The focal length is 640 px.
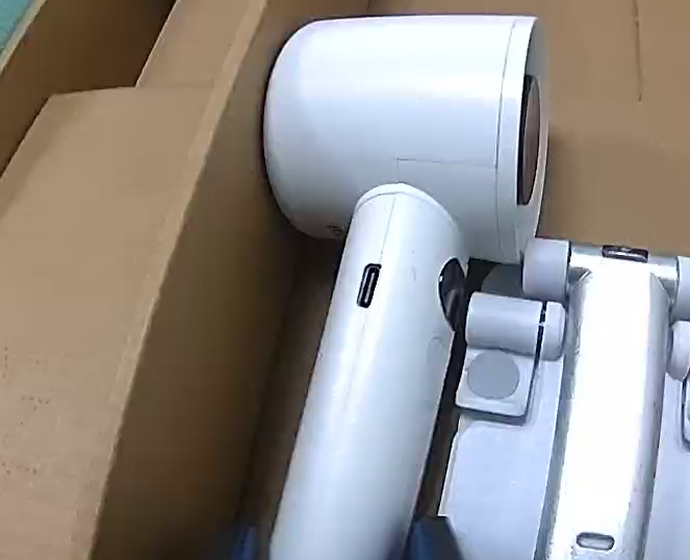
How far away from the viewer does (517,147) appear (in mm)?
115

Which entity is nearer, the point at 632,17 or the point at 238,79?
the point at 238,79

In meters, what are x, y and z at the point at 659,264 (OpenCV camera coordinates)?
(0.066, -0.005, 0.124)

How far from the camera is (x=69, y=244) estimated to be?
0.133 meters

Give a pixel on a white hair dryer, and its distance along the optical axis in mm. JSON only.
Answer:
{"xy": [385, 293], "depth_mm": 120}

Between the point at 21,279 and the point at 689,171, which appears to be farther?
the point at 689,171

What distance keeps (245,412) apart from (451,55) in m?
0.086

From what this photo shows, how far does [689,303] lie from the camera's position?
120 mm

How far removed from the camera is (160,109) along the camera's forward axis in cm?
14.9

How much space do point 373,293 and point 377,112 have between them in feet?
0.117

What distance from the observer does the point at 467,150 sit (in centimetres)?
11.7

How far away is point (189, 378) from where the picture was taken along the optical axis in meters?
0.114

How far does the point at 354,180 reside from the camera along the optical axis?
0.128m

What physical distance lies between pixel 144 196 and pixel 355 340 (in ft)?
0.187

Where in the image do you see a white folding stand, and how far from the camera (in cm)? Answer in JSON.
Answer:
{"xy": [604, 469], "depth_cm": 11.2}

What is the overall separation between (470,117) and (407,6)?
11.1 centimetres

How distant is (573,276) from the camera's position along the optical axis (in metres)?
0.130

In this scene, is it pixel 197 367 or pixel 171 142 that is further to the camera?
pixel 171 142

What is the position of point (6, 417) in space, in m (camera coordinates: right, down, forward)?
(-0.068, 0.026, 0.114)
